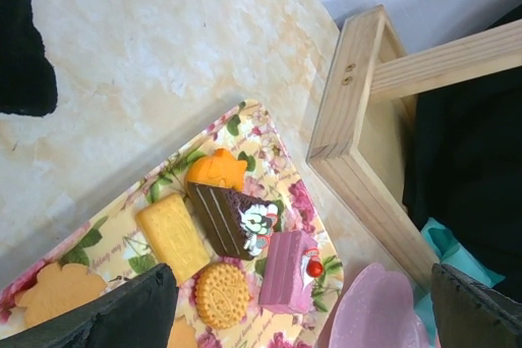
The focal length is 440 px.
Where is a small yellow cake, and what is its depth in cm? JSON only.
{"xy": [164, 219], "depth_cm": 28.6}
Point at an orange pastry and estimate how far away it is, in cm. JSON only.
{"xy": [218, 170], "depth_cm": 31.9}
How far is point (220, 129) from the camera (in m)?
0.353
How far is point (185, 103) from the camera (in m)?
0.330
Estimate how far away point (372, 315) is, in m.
0.523
